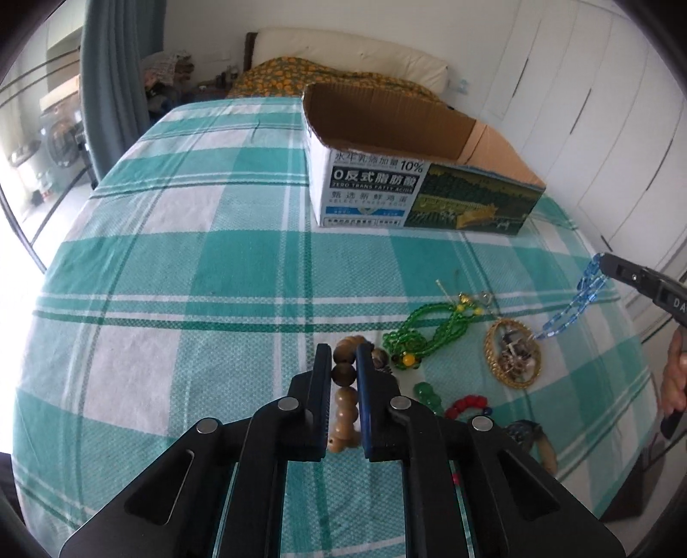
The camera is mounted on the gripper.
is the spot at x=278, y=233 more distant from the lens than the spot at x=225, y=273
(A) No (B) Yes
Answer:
B
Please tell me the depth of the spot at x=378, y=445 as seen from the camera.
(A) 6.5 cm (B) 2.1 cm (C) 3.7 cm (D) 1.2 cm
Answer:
A
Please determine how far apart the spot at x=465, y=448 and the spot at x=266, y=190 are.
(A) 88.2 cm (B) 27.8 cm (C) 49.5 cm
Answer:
B
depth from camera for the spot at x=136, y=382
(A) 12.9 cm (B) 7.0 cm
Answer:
A
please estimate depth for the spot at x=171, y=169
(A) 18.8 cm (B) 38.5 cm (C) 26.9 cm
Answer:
C
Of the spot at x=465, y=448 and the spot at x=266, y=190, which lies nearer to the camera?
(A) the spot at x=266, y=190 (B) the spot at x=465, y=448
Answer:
B
